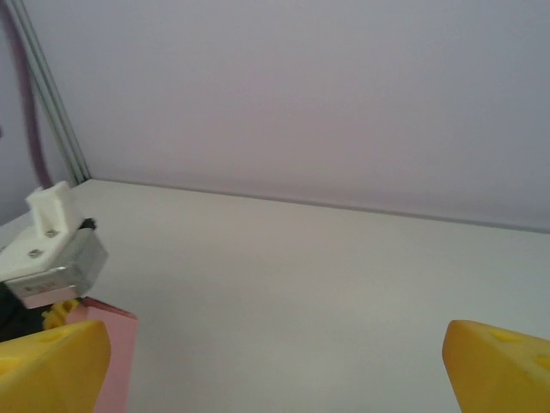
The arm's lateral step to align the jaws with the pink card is 0.120 m left.
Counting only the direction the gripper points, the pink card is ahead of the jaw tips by 0.121 m.
